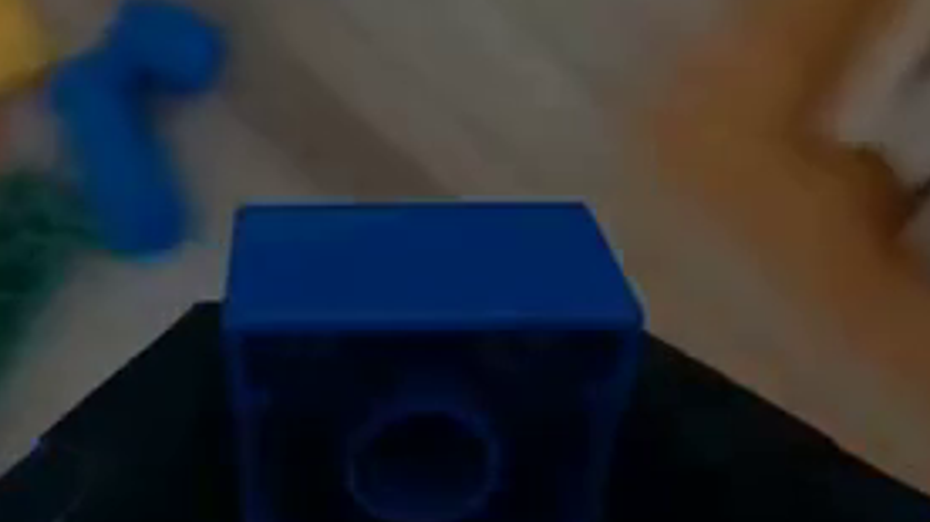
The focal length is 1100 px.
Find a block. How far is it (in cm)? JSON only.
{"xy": [429, 321], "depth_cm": 8.1}
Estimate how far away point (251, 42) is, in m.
0.361
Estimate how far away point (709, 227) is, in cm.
36.7
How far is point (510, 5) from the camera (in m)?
0.364
